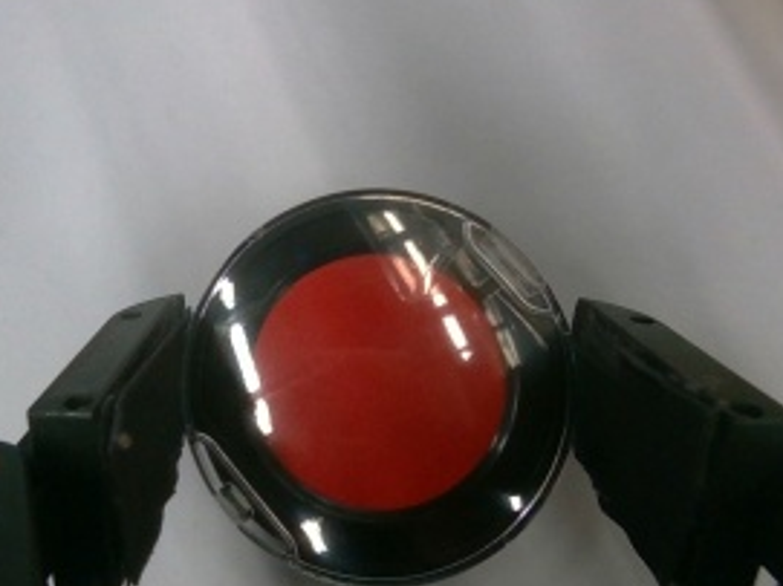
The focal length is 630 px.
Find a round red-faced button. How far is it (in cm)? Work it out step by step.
Position in the image: (379, 396)
Edges: (379, 255), (379, 509)
Apparent span = 509 - 255 = 254 px
Actual span ≈ 3.3 cm
Distance = focal length · actual span / apparent span = 630 · 3.3 / 254 = 8.2 cm
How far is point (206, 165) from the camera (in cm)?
13.9
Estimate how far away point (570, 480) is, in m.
0.13
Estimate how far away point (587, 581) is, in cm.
12.6
